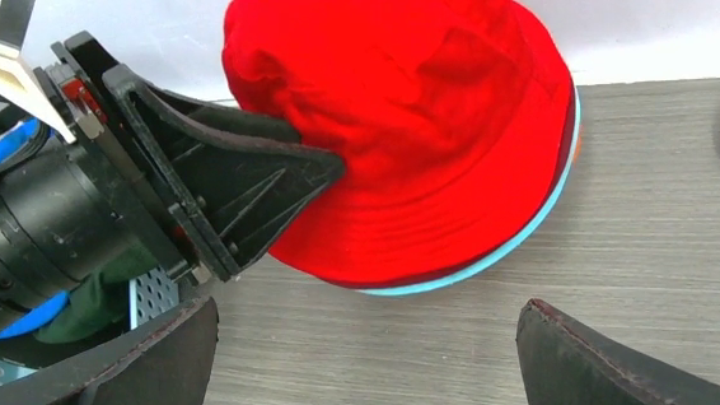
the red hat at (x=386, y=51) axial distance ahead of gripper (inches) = 6
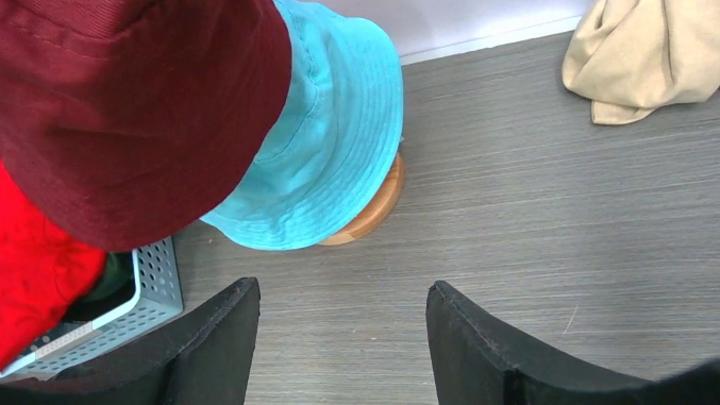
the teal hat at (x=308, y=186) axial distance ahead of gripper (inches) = 7
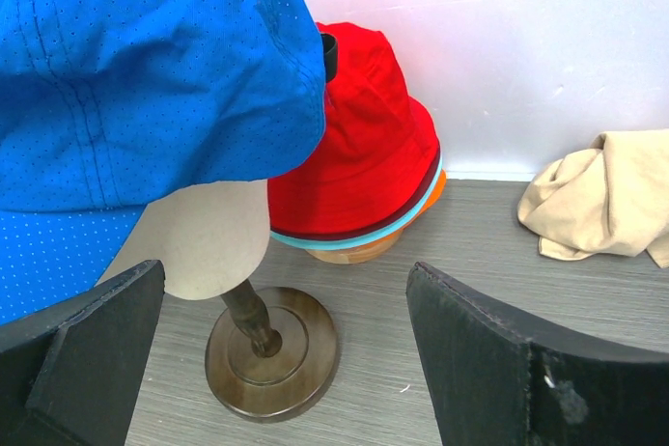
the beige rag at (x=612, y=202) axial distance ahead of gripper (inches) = 8
